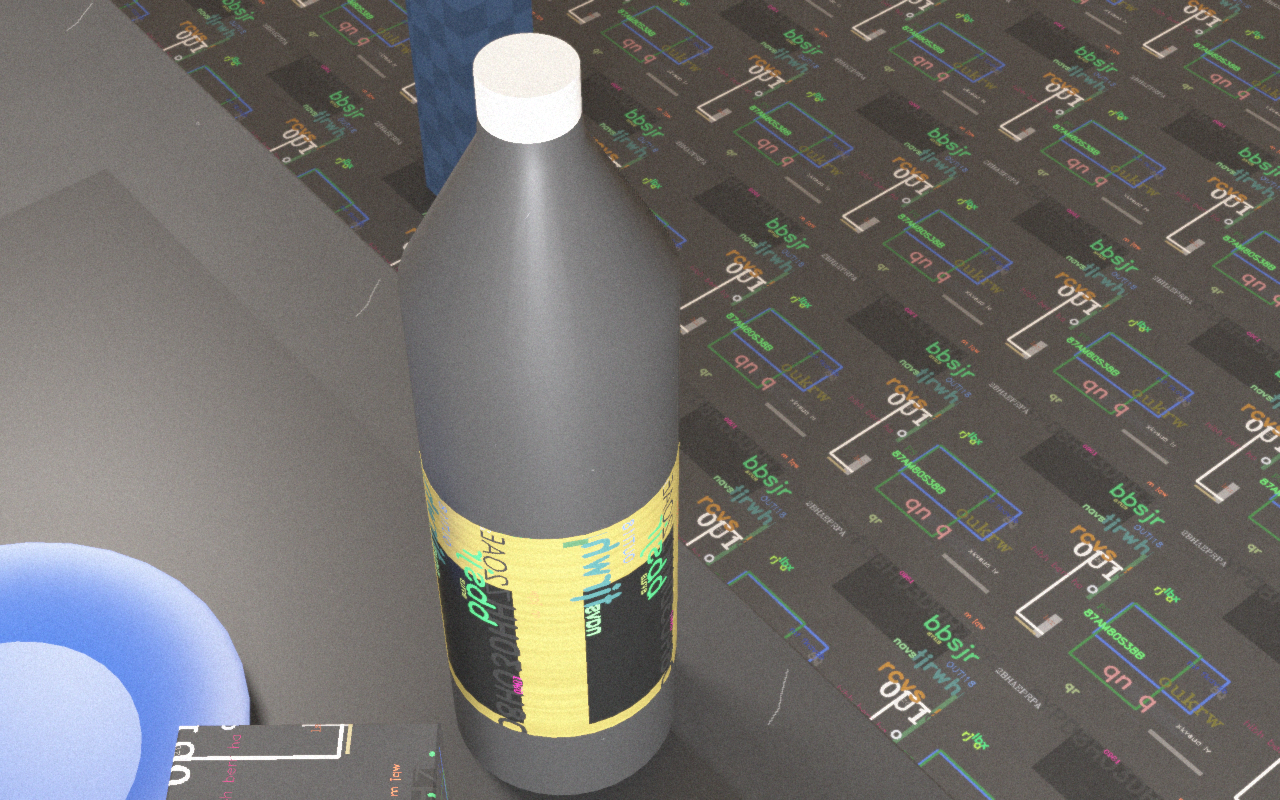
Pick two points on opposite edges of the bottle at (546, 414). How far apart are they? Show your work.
True size ≈ 8.4 cm
Edge pixels: (415, 414), (678, 414)
Apparent size = 678 - 415 = 263 px
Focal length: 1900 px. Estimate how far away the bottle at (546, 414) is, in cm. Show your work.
Depth = focal length · true size / apparent size = 1900 · 8.4 / 263 = 60.7 cm
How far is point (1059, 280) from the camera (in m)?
2.181
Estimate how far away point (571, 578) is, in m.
0.632
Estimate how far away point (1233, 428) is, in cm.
202.2
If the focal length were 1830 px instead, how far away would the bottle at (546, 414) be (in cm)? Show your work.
Depth = focal length · true size / apparent size = 1830 · 8.4 / 263 = 58.4 cm
